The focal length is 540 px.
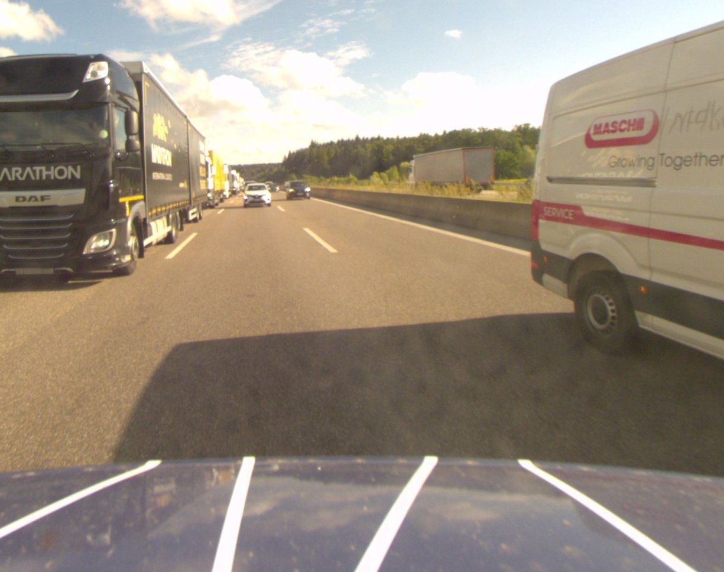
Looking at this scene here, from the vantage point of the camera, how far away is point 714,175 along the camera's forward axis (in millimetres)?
3930

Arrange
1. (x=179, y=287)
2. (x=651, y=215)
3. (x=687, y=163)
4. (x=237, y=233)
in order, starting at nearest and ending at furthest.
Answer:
(x=687, y=163) → (x=651, y=215) → (x=179, y=287) → (x=237, y=233)

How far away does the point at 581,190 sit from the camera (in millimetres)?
5239

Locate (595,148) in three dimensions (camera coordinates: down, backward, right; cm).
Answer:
(-122, -504, 196)

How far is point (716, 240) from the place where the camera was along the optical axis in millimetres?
3918

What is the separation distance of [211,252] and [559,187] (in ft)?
29.7

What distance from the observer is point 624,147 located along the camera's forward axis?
4705 mm

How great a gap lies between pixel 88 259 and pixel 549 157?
6.27m

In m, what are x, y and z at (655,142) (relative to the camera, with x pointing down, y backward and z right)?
(-1.10, -4.40, 2.11)

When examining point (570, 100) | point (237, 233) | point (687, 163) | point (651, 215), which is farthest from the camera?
point (237, 233)

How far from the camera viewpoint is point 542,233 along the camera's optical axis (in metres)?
5.79

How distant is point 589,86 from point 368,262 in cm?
648

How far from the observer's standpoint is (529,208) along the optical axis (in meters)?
6.08

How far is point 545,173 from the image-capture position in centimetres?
575

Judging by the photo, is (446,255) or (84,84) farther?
(446,255)

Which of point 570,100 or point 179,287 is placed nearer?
point 570,100

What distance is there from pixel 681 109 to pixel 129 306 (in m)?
6.45

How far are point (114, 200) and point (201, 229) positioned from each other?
11578 millimetres

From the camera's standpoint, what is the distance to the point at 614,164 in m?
4.82

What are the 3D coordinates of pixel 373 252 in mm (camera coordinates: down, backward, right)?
(-796, -12588, 153)

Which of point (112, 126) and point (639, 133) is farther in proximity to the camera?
point (112, 126)

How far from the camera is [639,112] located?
450cm

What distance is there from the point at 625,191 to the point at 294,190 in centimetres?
4234
